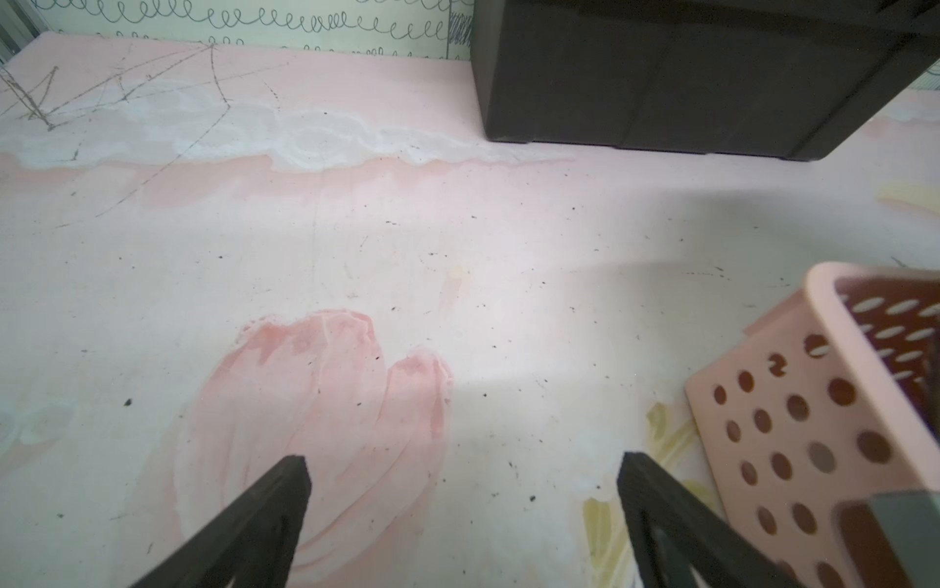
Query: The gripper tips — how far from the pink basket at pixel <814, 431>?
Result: About 0.113 m.
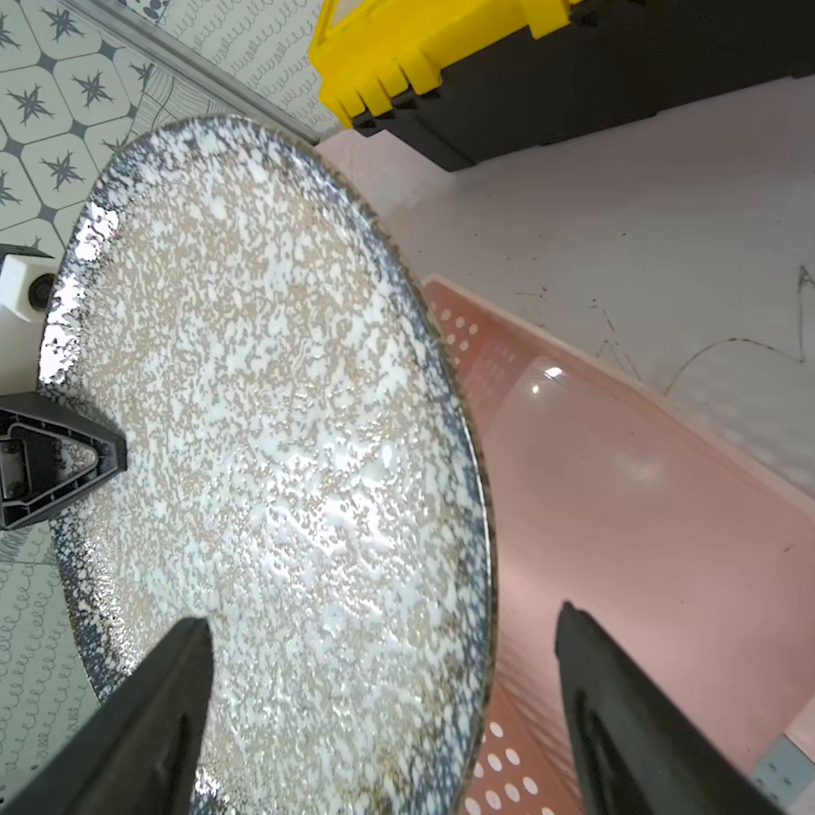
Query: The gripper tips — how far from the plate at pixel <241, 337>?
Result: About 0.117 m.
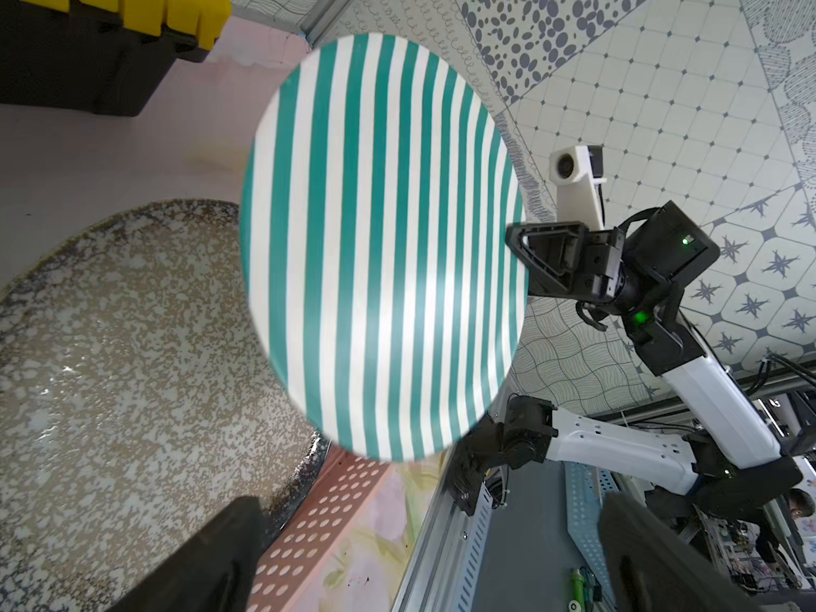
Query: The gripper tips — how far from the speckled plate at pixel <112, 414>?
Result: About 0.223 m.
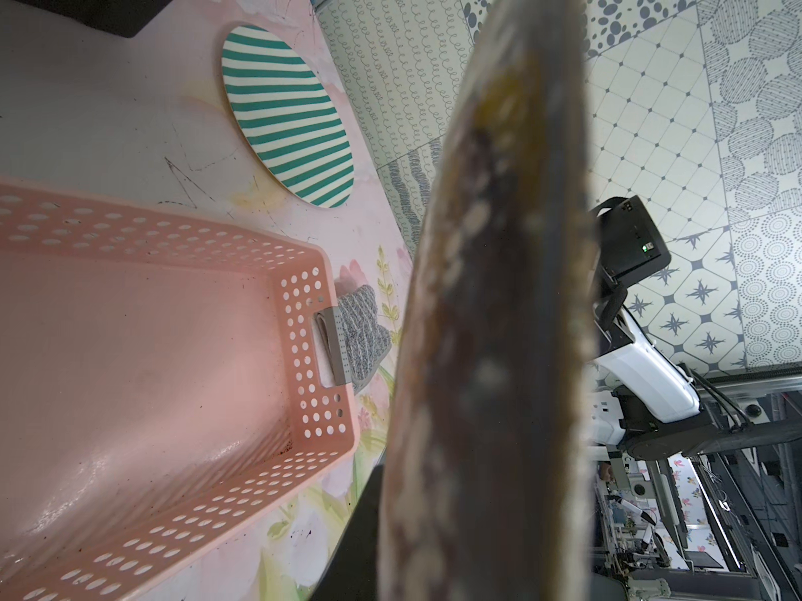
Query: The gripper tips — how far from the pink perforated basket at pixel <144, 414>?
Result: About 0.274 m.
